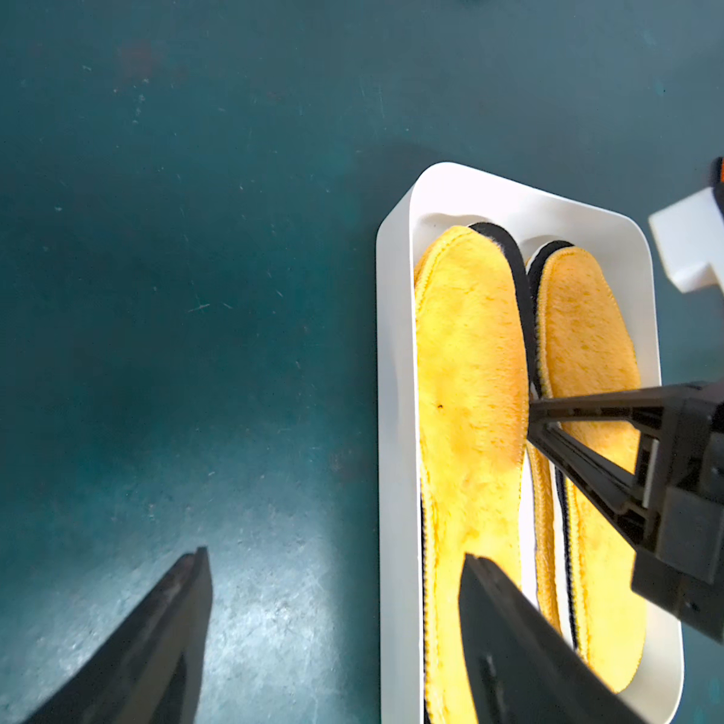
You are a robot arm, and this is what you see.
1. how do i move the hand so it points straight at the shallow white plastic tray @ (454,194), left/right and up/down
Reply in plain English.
Jog 5.8 centimetres to the right and 6.2 centimetres up.
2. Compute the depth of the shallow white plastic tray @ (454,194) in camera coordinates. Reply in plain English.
Roughly 20.5 centimetres from the viewpoint.
